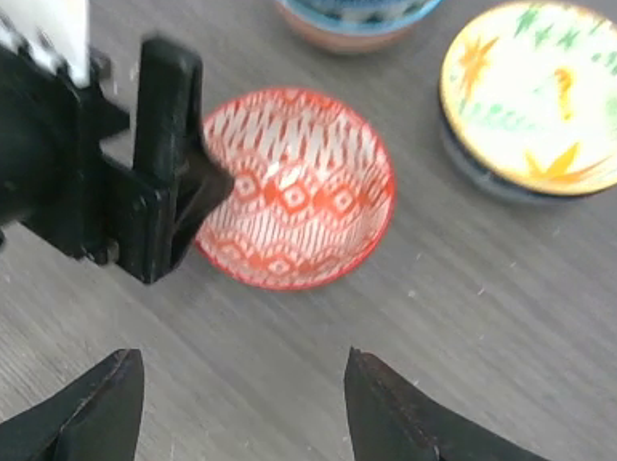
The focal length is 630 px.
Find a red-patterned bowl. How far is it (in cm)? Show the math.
Location: (308, 210)
Endpoints: (291, 289), (305, 91)
Size in the image = √((305 - 291)² + (289 - 91)²) = 198 px
Real size ≈ 11.2 cm
Depth = focal length · real size / size in the image = 630 · 11.2 / 198 = 35.6 cm
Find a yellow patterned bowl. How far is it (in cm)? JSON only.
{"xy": [553, 100], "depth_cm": 38.5}
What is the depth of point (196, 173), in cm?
27.2
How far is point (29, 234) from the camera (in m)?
0.39
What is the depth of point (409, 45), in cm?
42.7
